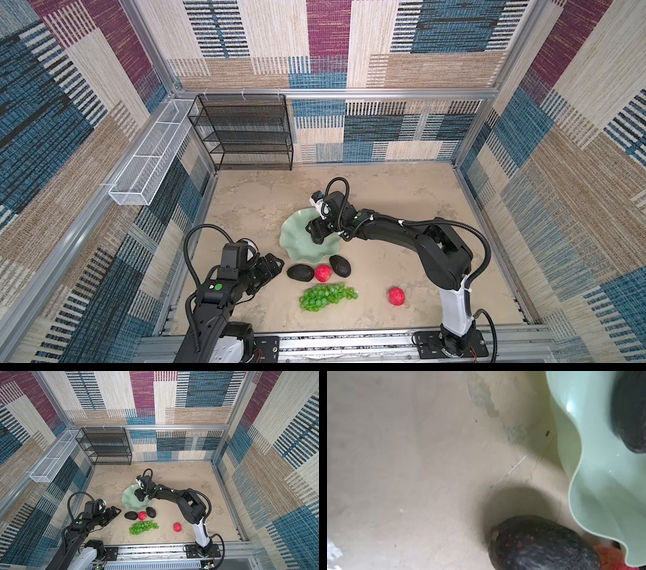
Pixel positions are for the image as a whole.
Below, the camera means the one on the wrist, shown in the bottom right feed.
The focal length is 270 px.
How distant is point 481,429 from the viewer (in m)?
0.185

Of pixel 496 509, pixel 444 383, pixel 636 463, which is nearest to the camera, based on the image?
pixel 444 383

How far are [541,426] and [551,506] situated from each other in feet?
0.202

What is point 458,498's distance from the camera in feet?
0.597

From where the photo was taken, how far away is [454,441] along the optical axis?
17.7cm

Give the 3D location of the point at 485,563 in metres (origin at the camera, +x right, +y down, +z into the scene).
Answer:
(0.000, 0.062, 0.195)

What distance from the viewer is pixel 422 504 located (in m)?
0.171

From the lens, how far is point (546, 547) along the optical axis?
6.47 inches

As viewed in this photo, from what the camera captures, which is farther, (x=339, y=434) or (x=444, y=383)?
(x=444, y=383)

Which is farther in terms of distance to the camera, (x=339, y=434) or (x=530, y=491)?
(x=530, y=491)

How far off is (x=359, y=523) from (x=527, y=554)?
94 millimetres

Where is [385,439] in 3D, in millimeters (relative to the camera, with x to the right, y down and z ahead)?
(-53, -15, 159)

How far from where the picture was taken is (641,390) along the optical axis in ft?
0.691

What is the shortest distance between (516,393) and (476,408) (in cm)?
3.4

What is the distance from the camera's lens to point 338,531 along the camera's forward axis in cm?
15.2

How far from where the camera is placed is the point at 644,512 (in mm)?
229

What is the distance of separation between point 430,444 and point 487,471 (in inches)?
1.64
